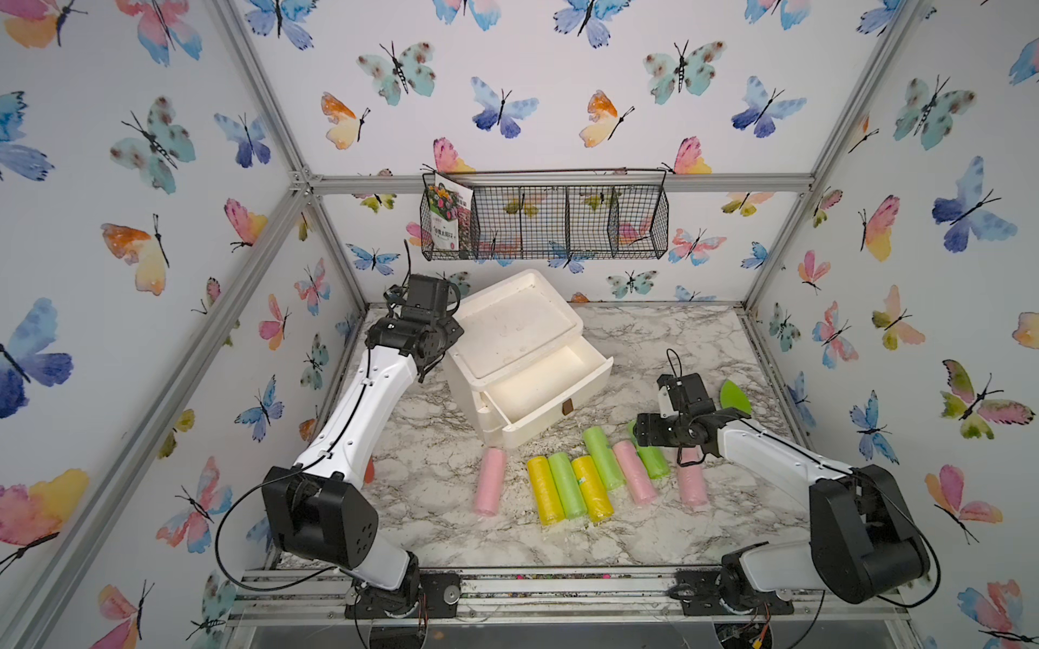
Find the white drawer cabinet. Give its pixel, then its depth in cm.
(521, 352), 81.2 cm
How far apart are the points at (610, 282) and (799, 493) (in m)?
0.81
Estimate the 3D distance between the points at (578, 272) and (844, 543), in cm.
89.3
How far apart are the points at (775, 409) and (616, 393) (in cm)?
39.2
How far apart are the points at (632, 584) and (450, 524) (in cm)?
37.3
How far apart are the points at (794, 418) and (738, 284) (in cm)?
40.4
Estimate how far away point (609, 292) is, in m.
1.25
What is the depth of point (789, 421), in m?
1.01
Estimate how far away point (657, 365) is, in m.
1.09
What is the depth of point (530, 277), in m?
0.92
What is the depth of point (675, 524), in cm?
83.7
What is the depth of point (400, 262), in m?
1.15
